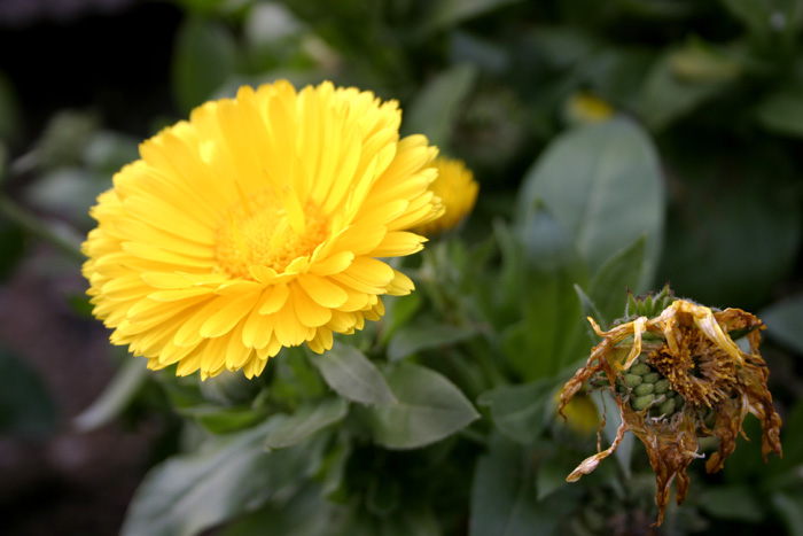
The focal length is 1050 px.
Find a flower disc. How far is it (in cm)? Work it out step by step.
Position in the image: (258, 228)
Edge pixels: (96, 311), (427, 142)
Span in the image = √((427 - 96)² + (311 - 142)²) = 372 px
Real span ≈ 6.6 cm
Distance = focal length × real span / span in the image = 1050 × 6.6 / 372 = 18.6 cm
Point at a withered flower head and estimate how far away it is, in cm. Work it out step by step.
Position in the image: (680, 386)
Edge pixels: (589, 319), (765, 459)
Span in the image = √((765 - 589)² + (459 - 319)²) = 225 px
Real span ≈ 3.6 cm
Distance = focal length × real span / span in the image = 1050 × 3.6 / 225 = 16.8 cm
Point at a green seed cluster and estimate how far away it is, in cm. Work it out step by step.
Position in the image: (648, 390)
Edge pixels: (625, 371), (677, 411)
Span in the image = √((677 - 625)² + (411 - 371)²) = 66 px
Real span ≈ 1.0 cm
Distance = focal length × real span / span in the image = 1050 × 1.0 / 66 = 15.9 cm
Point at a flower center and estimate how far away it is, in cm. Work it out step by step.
Position in the image: (266, 234)
Edge pixels: (216, 247), (328, 220)
Span in the image = √((328 - 216)² + (247 - 220)²) = 115 px
Real span ≈ 2.2 cm
Distance = focal length × real span / span in the image = 1050 × 2.2 / 115 = 20.1 cm
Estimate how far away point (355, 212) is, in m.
0.177
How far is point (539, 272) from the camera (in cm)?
22.4
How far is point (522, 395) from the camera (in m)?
0.208
